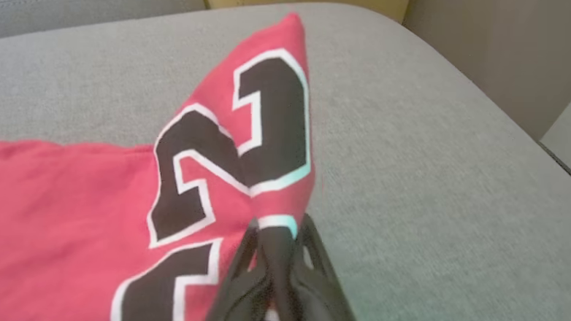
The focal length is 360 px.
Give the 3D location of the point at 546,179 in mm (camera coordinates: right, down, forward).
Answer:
(168, 13, 233)

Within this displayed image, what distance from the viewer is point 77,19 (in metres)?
0.474

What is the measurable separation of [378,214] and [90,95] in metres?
0.204

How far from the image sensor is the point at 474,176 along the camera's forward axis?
22.6 centimetres

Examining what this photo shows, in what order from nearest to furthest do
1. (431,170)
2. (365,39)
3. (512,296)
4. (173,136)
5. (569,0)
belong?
1. (173,136)
2. (512,296)
3. (431,170)
4. (365,39)
5. (569,0)

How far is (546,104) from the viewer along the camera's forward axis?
2.127ft

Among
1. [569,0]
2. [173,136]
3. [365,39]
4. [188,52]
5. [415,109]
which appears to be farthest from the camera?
[569,0]

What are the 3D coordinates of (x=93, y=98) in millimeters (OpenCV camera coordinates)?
(-129, -42, 242)

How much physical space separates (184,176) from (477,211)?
0.171 meters

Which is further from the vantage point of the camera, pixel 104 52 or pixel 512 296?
pixel 104 52

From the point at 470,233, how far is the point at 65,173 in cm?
20.2

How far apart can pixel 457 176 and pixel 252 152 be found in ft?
0.580

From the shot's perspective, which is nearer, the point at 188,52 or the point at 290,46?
the point at 290,46

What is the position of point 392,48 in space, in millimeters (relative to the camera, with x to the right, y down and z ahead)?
(96, -100, 336)

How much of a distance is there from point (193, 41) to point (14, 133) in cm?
15.5

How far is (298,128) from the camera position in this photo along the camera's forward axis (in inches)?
3.65

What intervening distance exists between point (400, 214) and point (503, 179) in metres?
0.080

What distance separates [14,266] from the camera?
11.7 centimetres

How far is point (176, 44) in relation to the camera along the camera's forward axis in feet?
0.997

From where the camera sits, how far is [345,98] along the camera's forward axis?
269mm

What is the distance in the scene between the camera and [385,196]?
8.14 inches

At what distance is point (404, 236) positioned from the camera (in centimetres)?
18.9

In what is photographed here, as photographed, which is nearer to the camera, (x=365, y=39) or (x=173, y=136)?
(x=173, y=136)
